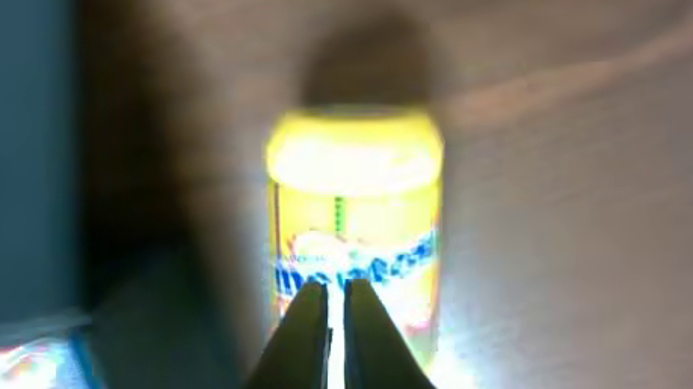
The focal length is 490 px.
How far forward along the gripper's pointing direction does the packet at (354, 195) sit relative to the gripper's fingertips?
5.5 cm
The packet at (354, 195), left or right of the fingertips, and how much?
0.7 cm right
